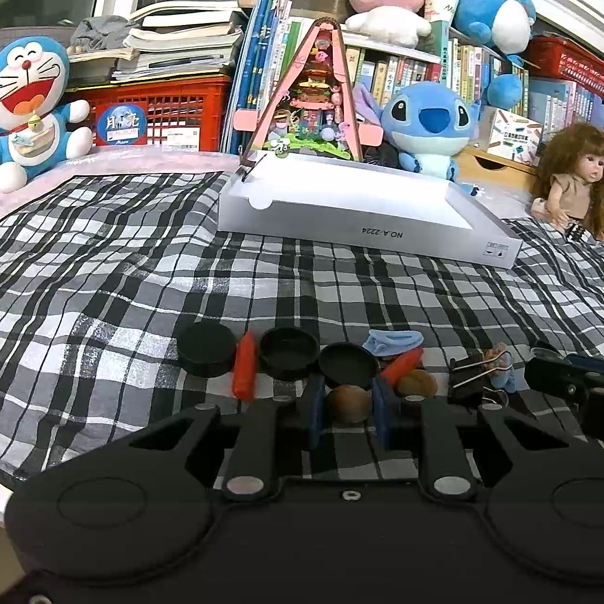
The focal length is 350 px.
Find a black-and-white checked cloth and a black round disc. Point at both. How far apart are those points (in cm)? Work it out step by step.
Black-and-white checked cloth: at (89, 280), depth ≈ 19.0 cm
Black round disc: at (343, 363), depth ≈ 18.9 cm
Offset across the image ≈ 17.9 cm
Depth offset = 19.0 - 18.9 = 0.1 cm
Total distance = √(offset across the image² + depth offset²) = √(17.9² + 0.1²) = 17.9 cm
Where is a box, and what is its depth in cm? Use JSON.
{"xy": [362, 214], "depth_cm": 29.6}
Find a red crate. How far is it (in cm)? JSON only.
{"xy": [194, 103], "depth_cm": 46.7}
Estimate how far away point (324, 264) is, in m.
0.277
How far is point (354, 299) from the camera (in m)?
0.245
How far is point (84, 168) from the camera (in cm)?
38.6
